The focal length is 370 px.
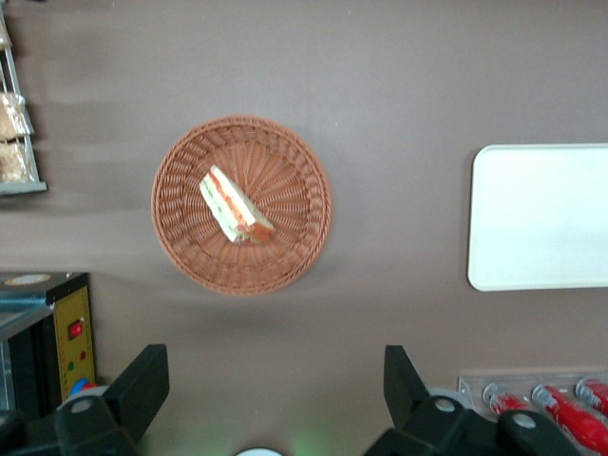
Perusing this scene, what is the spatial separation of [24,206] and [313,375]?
23.51 inches

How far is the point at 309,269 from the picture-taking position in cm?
66.9

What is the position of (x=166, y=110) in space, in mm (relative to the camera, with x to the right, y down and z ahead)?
(-236, -207, 619)

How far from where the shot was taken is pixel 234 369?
27.28 inches

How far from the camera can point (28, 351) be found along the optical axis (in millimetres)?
518

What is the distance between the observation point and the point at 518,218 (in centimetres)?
67.0

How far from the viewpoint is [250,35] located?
1.991 feet

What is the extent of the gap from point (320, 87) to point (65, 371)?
619 millimetres

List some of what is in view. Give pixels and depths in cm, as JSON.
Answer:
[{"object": "basket", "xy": [181, 238], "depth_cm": 63.1}]

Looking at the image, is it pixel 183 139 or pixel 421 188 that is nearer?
pixel 183 139

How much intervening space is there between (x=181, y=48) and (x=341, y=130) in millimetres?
297

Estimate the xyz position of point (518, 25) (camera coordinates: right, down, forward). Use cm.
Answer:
(35.9, -35.3, 62.1)

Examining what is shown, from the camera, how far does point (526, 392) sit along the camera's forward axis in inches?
28.12

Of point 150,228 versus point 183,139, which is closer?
point 183,139

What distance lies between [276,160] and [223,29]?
0.229 metres

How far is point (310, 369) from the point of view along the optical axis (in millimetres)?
699

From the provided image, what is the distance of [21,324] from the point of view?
1.624 feet

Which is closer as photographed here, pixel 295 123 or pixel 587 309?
pixel 295 123
